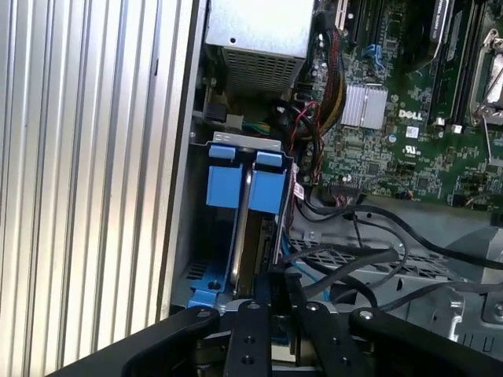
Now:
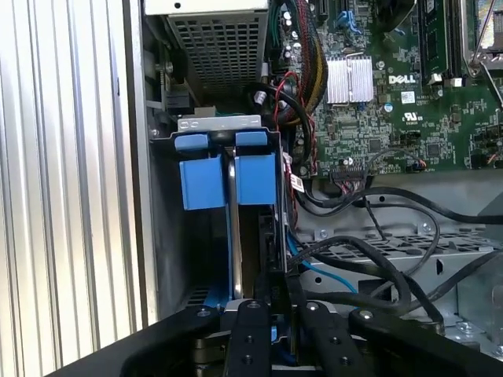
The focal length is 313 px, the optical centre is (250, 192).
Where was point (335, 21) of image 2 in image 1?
[364, 50]
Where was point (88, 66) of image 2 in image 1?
[133, 44]
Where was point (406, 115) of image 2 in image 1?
[407, 147]
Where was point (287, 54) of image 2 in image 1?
[314, 73]
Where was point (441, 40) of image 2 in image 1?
[452, 89]
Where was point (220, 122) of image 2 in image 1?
[247, 140]
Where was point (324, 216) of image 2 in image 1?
[316, 222]
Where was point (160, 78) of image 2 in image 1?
[205, 92]
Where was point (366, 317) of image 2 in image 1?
on the gripper
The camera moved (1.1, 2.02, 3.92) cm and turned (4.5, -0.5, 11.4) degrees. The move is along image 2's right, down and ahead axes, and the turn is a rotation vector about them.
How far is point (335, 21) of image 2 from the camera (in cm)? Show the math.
Same point in image 1: (364, 50)
Lens distortion: small
Without the rotation = (364, 50) rotated by (-4.5, 0.5, -11.4) degrees = (336, 59)
Parallax in y = 59 - 21 = 38 px
Pixels from centre = 59 - 192 = -133 px
Depth = (focal length * move down - pixels from centre * move ahead) / parallax = (313 * 2.02 - (-133) * 3.92) / 38 = (632.26 - (-521.36)) / 38 = 1153.62 / 38 = 30.4 cm
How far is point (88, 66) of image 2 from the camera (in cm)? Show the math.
Same point in image 1: (133, 44)
Lens distortion: small
Without the rotation = (133, 44) rotated by (-4.5, 0.5, -11.4) degrees = (116, 98)
Parallax in y = 98 - 66 = 32 px
Pixels from centre = 98 - 192 = -94 px
Depth = (focal length * move down - pixels from centre * move ahead) / parallax = (313 * 2.02 - (-94) * 3.92) / 32 = (632.26 - (-368.48)) / 32 = 1000.74 / 32 = 31.3 cm
